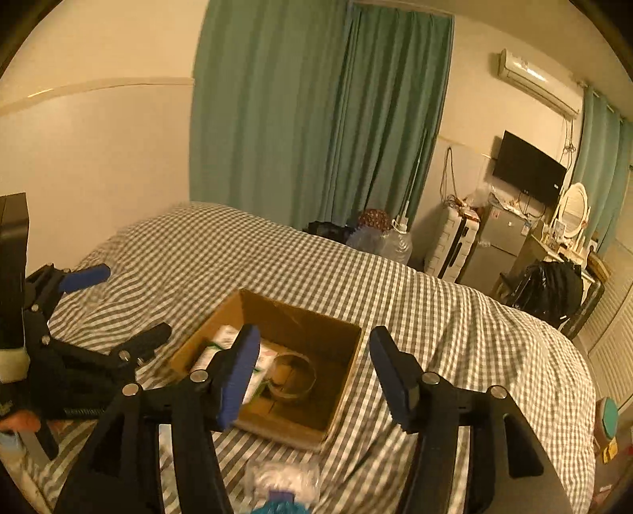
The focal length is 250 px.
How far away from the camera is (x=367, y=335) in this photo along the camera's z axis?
472 mm

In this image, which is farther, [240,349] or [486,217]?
[486,217]

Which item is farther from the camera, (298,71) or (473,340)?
(298,71)

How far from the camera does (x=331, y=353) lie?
0.393m

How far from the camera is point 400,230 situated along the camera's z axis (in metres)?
1.672

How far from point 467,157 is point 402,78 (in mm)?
899

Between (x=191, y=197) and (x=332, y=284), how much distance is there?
72.6 centimetres

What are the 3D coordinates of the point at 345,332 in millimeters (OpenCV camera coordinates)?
(45, 116, 365)

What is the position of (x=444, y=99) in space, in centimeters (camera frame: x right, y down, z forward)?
(109.5, -136.4, 158.1)

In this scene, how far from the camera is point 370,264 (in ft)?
2.106

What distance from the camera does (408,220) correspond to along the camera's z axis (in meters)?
2.151

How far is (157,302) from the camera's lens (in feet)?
1.473

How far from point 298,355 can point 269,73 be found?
1.334m

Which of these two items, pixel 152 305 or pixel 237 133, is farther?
pixel 237 133

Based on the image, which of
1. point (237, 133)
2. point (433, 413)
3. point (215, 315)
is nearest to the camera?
point (433, 413)

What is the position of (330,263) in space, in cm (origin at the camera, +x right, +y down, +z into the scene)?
(3.5, 1.6, 63.5)

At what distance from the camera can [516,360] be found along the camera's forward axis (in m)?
0.334

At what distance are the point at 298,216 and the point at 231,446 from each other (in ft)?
6.183

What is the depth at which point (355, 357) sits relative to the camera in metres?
0.315

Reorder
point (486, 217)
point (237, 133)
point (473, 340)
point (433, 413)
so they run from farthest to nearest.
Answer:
point (486, 217)
point (237, 133)
point (473, 340)
point (433, 413)

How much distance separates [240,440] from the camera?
0.264 meters

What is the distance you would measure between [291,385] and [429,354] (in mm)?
268

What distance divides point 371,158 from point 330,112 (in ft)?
1.876
